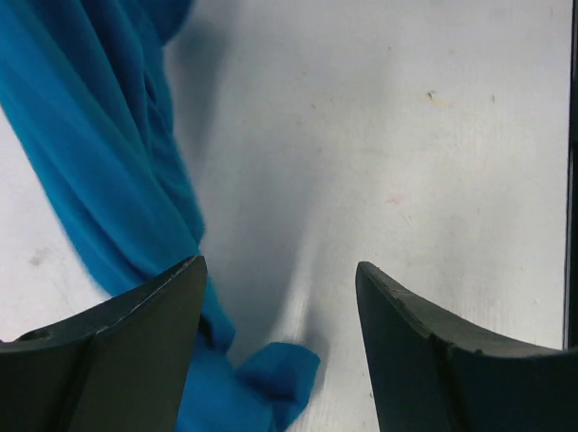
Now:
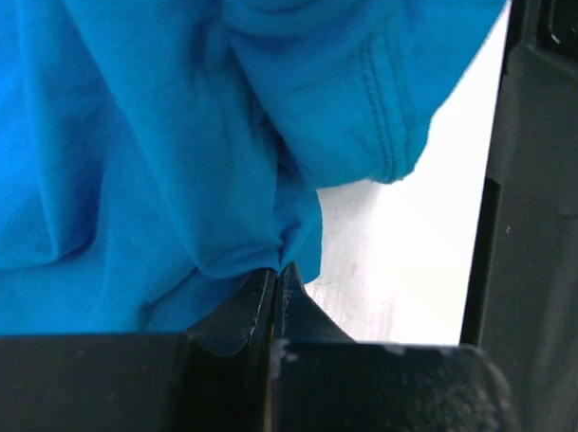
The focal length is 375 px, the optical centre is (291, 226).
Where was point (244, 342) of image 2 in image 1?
on the gripper
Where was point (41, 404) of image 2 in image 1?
on the gripper
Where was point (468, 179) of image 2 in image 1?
[554, 146]
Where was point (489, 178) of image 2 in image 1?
[572, 143]
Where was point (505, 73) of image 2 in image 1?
[575, 70]
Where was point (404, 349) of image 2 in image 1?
on the gripper
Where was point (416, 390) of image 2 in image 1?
on the gripper
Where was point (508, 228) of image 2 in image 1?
out of view
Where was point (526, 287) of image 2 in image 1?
out of view
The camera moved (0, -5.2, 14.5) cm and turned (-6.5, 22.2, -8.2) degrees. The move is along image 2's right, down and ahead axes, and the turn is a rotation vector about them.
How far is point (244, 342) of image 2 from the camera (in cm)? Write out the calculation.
Same point in image 1: it moves with the camera, so can't triangulate
Depth by eye: about 7.1 cm
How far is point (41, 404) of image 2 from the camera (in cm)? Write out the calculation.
Same point in image 1: it moves with the camera, so can't triangulate
Depth by eye: about 3.1 cm
